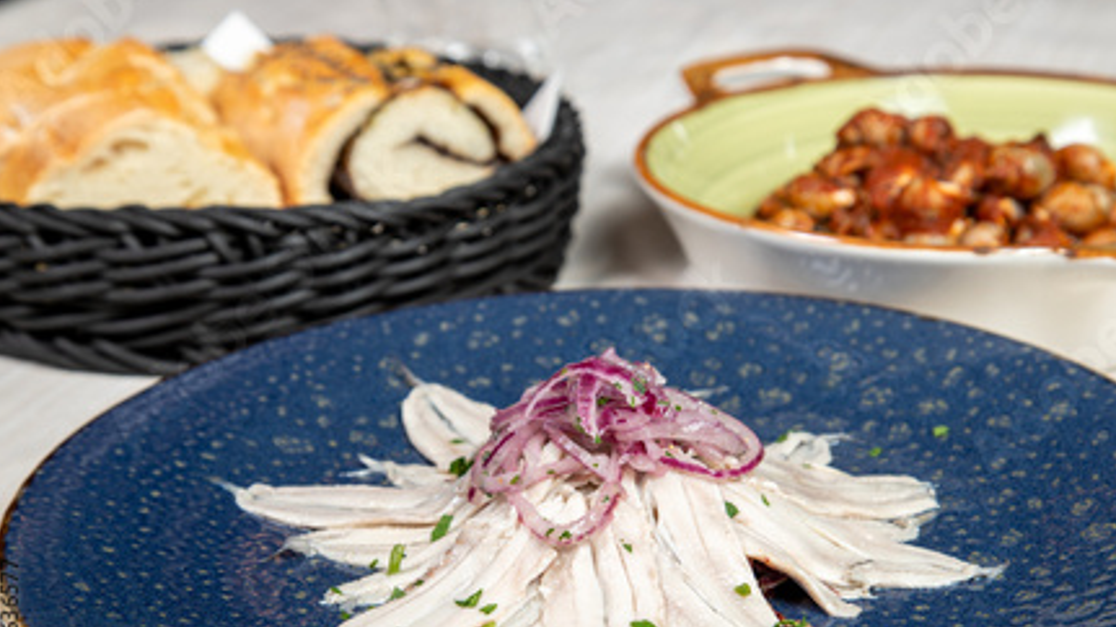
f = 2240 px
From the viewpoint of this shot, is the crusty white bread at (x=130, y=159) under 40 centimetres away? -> No
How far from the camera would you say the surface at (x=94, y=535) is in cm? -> The surface at (x=94, y=535) sits about 51.5 centimetres away.
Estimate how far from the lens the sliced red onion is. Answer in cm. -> Approximately 52.2 centimetres.
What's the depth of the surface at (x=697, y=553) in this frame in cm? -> Somewhere near 50.5 centimetres.
